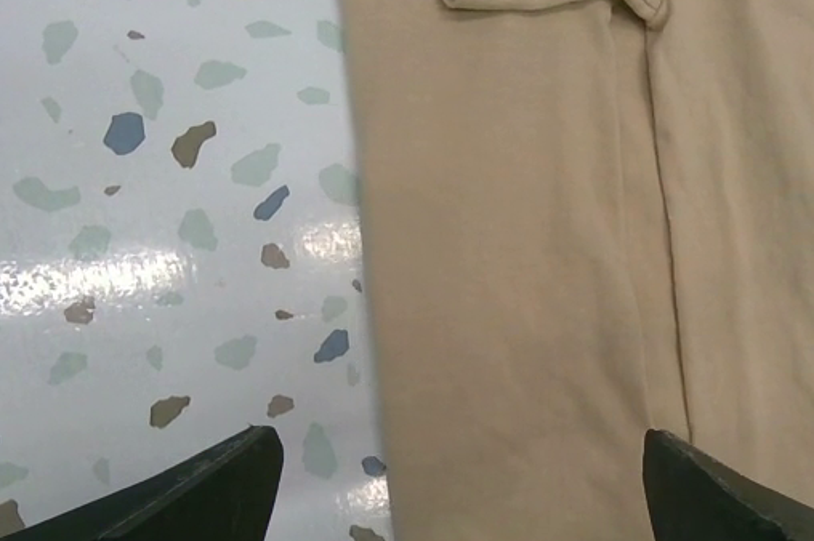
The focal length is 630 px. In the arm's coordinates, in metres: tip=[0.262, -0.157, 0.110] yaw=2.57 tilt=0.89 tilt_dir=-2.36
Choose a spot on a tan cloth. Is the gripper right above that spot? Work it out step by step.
Tan cloth: at (609, 250)
Where the gripper would land: (401, 406)
Gap right in the picture ≈ 0.087 m
Gap up in the picture ≈ 0.066 m
Picture right, in the arm's axes = (cos(yaw), sin(yaw)) = (cos(2.57), sin(2.57)) = (-0.841, 0.541)
Picture up, in the arm's axes = (-sin(yaw), cos(yaw)) = (-0.541, -0.841)
Move = gap right × picture right + gap up × picture up = 0.087 × (-0.841, 0.541) + 0.066 × (-0.541, -0.841) = (-0.109, -0.008) m
Target = tip + move = (0.262, -0.157) + (-0.109, -0.008) = (0.153, -0.165) m
Distance to move = √((-0.109)² + (-0.008)²) = 0.109 m
Lined up (within 0.02 m)? 0.109 ≥ 0.02, so no
